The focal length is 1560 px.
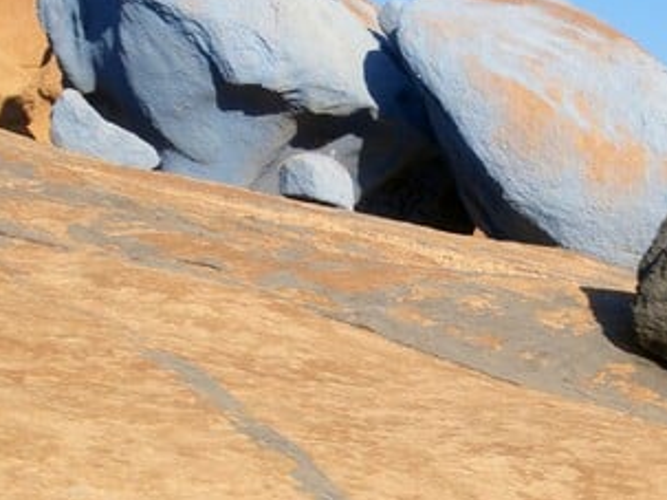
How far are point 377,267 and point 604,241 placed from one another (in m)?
5.09

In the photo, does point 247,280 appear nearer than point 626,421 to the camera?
No

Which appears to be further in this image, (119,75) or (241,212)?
(119,75)

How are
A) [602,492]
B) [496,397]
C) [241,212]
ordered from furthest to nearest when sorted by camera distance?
1. [241,212]
2. [496,397]
3. [602,492]

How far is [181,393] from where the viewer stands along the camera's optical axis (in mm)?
3221

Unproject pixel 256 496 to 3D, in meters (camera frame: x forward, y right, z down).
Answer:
(2.73, -0.14, 0.43)

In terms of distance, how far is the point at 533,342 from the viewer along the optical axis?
4.57 m

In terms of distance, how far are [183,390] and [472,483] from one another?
63cm

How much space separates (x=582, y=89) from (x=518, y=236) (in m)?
1.01

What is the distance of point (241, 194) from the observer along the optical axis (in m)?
6.90

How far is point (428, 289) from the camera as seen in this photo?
15.6 feet

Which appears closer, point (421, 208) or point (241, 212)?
point (241, 212)

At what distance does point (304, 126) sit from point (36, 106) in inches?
136

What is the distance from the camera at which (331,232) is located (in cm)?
581

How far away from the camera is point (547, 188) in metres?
9.72

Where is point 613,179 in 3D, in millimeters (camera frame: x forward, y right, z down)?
(9741, 1735, -436)

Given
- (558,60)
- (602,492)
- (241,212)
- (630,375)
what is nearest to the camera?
(602,492)

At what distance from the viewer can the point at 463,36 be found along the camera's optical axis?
9.94 meters

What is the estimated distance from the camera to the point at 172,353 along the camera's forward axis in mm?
3529

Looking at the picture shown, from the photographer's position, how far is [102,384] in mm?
3160

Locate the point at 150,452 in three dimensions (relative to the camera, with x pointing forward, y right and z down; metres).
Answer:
(2.79, -0.33, 0.36)

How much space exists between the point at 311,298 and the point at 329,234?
3.77 ft

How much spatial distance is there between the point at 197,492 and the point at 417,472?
0.55 m
